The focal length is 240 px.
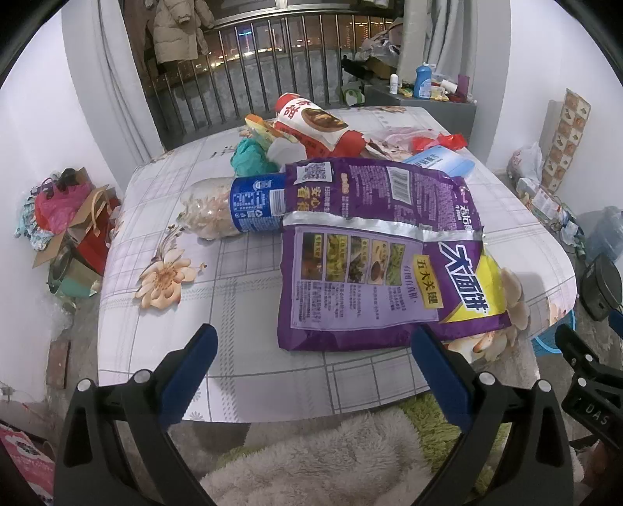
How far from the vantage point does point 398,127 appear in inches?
14.69

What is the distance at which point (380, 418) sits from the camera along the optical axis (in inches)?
5.71

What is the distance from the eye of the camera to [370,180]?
191 mm

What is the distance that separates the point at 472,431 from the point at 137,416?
0.092 m

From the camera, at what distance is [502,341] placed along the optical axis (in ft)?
0.435

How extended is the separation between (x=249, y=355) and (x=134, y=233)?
0.253 meters

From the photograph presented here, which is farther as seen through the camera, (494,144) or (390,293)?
(494,144)

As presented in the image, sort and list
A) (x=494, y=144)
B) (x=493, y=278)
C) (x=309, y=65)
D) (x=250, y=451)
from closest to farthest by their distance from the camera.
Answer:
(x=250, y=451), (x=493, y=278), (x=494, y=144), (x=309, y=65)

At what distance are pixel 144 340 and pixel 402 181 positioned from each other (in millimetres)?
296

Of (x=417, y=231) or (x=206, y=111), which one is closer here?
(x=417, y=231)

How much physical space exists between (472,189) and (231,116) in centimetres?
232.1

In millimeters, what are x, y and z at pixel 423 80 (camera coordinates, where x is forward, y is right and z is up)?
(734, 492, 795)

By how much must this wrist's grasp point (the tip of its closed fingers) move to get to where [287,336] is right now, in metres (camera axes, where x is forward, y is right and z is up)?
(0.038, -0.017, -0.020)

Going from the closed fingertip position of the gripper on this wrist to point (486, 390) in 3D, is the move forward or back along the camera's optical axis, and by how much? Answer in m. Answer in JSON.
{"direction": "back", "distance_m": 0.077}

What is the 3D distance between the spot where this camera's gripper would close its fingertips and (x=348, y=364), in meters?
0.061

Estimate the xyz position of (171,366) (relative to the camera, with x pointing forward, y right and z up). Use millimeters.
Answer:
(70, -51, -38)

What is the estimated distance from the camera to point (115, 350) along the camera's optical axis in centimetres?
18.3

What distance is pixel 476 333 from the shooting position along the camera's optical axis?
146 mm

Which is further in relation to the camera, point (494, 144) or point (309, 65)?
point (309, 65)

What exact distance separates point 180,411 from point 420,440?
0.536ft

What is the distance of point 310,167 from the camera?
0.193 meters

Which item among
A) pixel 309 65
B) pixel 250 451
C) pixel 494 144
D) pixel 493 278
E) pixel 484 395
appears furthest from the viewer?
pixel 309 65

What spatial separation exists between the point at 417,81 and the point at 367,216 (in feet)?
3.442

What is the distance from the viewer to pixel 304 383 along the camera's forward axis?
0.528 ft

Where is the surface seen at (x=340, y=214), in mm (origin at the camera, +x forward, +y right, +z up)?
(181, 22, 37)

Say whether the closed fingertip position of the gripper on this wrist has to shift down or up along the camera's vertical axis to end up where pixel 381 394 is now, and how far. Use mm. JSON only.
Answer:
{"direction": "down", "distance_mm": 63}

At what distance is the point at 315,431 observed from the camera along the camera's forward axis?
5.75 inches
